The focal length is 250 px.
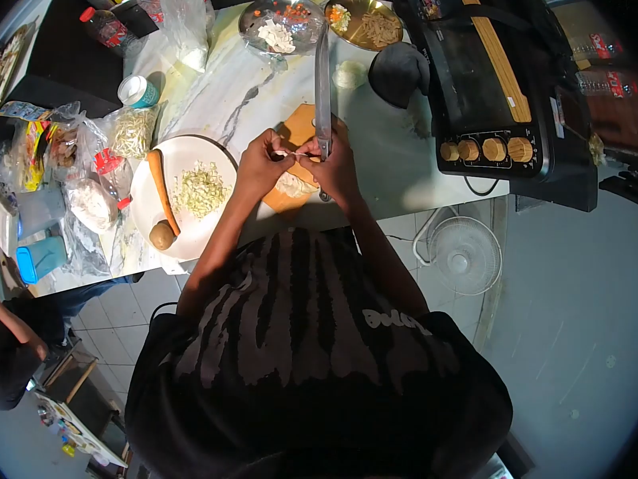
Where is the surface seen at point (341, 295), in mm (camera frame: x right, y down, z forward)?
(26, 65, 282)

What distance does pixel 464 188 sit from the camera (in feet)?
1.867

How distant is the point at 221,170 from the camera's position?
1.481 ft

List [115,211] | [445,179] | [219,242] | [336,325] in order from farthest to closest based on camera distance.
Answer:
1. [445,179]
2. [115,211]
3. [219,242]
4. [336,325]

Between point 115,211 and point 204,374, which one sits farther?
point 115,211

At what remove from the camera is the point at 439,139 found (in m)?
0.510

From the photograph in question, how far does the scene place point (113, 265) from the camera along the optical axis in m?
0.452

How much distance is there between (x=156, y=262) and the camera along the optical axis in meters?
0.481

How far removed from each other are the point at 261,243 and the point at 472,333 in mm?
2569

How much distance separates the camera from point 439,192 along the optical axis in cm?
55.8

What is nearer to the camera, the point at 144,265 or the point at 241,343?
the point at 241,343

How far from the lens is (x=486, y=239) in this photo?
3.741 feet

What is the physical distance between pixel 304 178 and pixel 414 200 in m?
0.269

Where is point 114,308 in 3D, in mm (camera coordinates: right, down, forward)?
(-1556, 516, 1331)

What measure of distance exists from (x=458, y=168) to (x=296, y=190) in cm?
36.9

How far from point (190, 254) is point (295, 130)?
0.342m

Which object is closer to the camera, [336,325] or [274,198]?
[336,325]

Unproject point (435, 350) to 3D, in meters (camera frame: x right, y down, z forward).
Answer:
(0.120, 0.110, 0.209)

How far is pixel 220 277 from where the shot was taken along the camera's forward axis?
0.353 m

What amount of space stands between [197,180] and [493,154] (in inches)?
21.78

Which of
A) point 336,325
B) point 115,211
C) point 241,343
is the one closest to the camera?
point 241,343

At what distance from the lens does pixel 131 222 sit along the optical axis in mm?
441

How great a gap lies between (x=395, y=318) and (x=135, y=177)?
54.2cm
